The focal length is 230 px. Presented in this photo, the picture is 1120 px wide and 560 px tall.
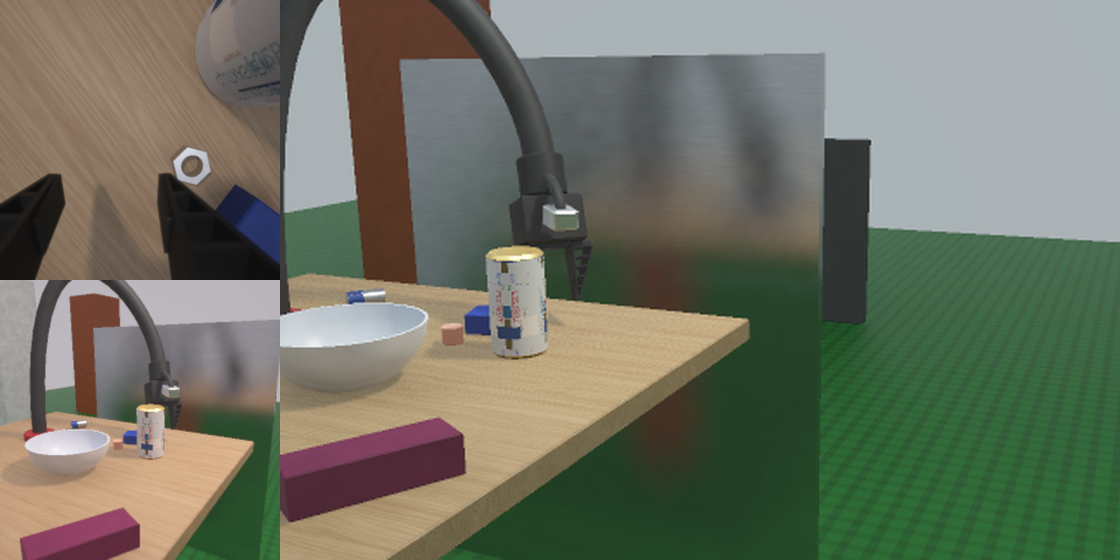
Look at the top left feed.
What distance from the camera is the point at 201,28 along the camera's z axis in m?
0.120

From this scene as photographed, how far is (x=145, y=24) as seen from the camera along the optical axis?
130 millimetres

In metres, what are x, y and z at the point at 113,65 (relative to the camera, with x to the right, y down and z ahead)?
(-0.015, -0.042, 0.131)

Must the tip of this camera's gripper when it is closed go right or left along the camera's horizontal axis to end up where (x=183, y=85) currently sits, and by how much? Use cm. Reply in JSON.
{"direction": "right", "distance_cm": 3.8}

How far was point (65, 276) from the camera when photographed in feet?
0.470

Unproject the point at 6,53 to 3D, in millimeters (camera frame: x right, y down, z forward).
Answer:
(-73, -48, 127)

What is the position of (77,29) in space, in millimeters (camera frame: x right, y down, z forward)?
(-35, -61, 128)

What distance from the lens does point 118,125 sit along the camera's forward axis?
5.32 inches

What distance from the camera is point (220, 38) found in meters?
0.095

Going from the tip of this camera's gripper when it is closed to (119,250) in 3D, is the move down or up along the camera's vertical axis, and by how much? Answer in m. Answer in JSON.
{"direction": "down", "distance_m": 0.047}

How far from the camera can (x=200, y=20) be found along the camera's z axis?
0.431ft

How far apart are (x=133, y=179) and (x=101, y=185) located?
0.064 ft

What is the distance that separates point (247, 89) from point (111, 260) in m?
0.124

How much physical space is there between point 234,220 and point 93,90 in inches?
4.12

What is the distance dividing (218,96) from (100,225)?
0.339ft

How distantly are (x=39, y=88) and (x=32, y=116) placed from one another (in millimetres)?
16

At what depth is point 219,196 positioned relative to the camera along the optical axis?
0.471 feet

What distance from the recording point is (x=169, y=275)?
0.483ft

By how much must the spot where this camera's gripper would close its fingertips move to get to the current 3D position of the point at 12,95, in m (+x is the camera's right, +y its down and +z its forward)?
(-0.059, -0.046, 0.028)

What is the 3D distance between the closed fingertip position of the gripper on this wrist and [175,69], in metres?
0.078

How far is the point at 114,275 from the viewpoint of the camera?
0.476 ft

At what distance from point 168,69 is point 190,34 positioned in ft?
0.076
